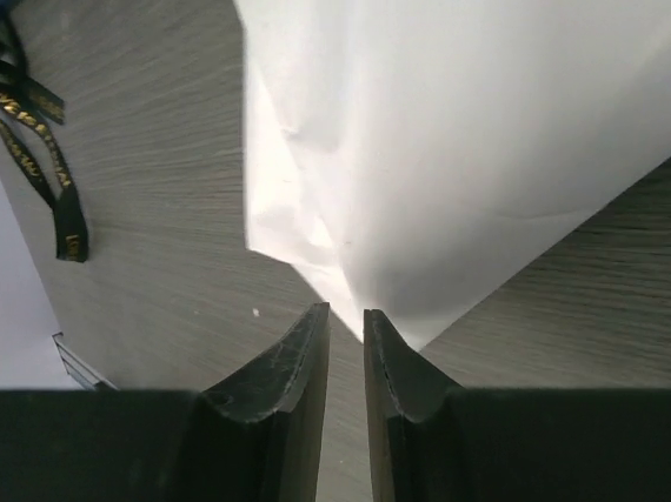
**the depth at pixel x=623, y=29?**
Relative to the camera, pixel x=623, y=29 sits at a depth of 3.9 inches.

**How far off is pixel x=645, y=246 from pixel x=345, y=309?**
The distance from pixel x=345, y=309 to pixel x=645, y=246 is 4.4 inches.

**How far away from the viewer does pixel x=345, y=309 sit?**
The distance between the lens and pixel x=345, y=309 is 7.5 inches.

